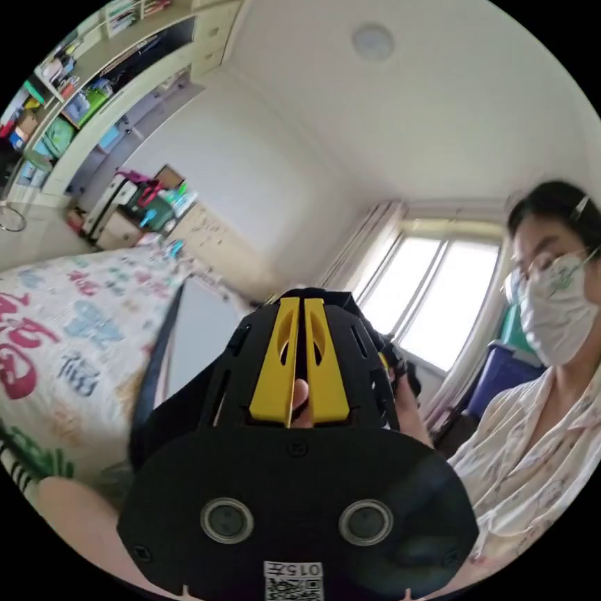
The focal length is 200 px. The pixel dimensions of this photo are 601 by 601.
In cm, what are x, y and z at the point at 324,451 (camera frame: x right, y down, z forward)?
(0.7, 4.3, 4.6)

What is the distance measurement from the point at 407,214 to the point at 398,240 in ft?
1.973

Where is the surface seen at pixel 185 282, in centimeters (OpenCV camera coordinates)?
(-105.8, -16.1, 162.0)

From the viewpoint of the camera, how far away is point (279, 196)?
3199mm

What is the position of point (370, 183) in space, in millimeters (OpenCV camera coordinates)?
(1417, -2345, 3373)

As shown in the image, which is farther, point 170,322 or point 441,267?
point 441,267

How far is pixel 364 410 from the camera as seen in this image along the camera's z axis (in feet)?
0.201

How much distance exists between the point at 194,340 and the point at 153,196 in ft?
7.915

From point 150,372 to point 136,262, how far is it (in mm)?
1097

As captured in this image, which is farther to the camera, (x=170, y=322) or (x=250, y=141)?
(x=250, y=141)

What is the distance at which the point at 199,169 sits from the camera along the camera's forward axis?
96.27 inches

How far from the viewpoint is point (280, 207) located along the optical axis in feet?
10.697

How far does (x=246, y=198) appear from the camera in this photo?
9.670ft

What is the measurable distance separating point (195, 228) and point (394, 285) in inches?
131.52

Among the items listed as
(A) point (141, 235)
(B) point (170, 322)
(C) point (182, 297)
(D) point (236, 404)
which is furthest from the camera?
(A) point (141, 235)

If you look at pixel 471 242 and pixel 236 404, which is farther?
pixel 471 242

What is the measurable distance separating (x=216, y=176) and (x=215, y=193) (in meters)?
0.290

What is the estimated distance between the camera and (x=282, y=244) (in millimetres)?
3460

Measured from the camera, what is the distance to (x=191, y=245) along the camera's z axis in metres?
2.675

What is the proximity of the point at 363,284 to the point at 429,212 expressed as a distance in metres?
1.870

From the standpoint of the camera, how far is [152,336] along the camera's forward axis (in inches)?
25.88

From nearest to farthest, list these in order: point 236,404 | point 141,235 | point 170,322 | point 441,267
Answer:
1. point 236,404
2. point 170,322
3. point 141,235
4. point 441,267

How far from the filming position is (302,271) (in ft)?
12.421
